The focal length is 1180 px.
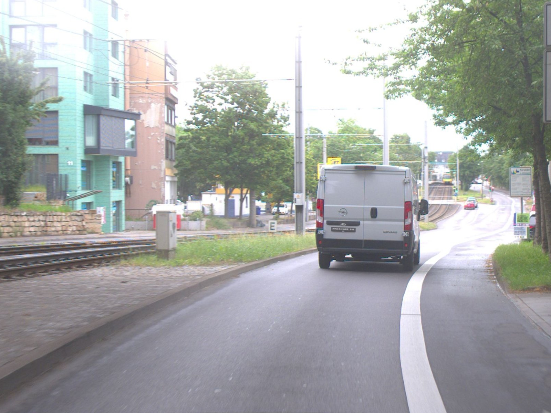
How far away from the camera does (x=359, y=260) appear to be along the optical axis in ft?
81.5

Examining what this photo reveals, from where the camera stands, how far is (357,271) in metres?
24.0

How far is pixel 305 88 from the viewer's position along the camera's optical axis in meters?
41.1

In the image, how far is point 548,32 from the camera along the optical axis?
79.7 feet

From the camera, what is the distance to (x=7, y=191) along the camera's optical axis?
58430 mm

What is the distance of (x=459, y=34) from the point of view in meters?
24.8

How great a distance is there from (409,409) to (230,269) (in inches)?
530

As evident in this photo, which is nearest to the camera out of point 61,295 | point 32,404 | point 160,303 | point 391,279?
point 32,404

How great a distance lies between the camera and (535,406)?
8340 mm

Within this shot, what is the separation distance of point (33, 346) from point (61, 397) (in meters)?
1.99

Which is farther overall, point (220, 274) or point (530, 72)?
point (530, 72)

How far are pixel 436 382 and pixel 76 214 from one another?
188 ft

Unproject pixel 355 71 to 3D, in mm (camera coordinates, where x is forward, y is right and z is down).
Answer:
(26484, 1801, -3017)

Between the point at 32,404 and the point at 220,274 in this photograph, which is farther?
the point at 220,274

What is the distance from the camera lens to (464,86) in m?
29.2

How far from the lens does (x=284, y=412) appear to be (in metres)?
8.17

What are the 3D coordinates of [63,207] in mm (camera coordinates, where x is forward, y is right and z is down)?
(64292, -11601, 28)

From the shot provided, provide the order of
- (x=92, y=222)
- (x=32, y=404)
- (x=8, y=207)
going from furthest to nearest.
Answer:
(x=92, y=222) > (x=8, y=207) > (x=32, y=404)

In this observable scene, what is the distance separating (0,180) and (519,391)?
170 ft

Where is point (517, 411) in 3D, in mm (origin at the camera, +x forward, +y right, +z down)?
(8253, 1684, 1415)

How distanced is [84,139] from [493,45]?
56.9m

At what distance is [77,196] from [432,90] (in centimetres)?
5484

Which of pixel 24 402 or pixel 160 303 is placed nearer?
pixel 24 402
